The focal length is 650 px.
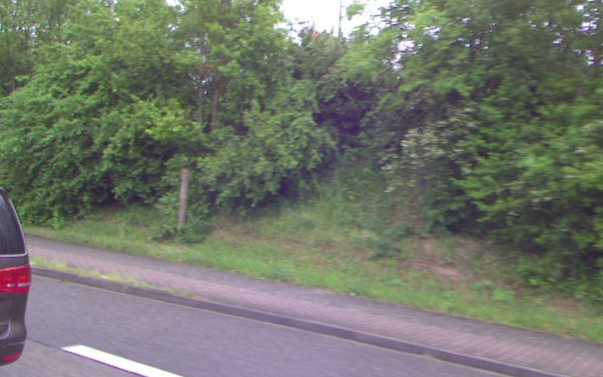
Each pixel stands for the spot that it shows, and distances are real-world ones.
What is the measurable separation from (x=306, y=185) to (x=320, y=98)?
117 inches

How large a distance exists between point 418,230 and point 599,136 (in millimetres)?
4416

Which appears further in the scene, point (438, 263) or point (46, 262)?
point (438, 263)

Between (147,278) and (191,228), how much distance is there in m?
4.19

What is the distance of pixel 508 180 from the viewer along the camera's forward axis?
1271cm

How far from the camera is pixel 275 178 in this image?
1566cm

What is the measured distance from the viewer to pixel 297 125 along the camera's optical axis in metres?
16.3

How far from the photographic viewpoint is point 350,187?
53.9 feet

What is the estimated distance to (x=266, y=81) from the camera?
17.9m

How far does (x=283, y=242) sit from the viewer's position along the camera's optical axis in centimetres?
1531

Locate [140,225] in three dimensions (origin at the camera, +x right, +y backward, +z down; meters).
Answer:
(-4.41, -17.78, 1.00)

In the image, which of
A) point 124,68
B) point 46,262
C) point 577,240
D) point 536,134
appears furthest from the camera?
point 124,68

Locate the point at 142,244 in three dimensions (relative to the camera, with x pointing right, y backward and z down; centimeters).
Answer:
(-391, -1600, 134)

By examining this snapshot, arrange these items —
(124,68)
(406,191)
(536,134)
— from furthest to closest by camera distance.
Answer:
(124,68)
(406,191)
(536,134)

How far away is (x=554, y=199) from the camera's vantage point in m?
11.4

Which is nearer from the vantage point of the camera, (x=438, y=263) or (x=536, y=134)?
(x=536, y=134)

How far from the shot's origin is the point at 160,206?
17832 millimetres

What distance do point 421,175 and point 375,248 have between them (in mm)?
1836

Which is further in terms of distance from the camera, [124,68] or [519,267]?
[124,68]

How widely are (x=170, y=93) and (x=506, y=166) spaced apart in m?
9.94

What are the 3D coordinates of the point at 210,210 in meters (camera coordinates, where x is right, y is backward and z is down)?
(-2.43, -17.22, 0.58)

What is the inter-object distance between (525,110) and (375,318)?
752 centimetres

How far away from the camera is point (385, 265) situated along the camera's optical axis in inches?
541
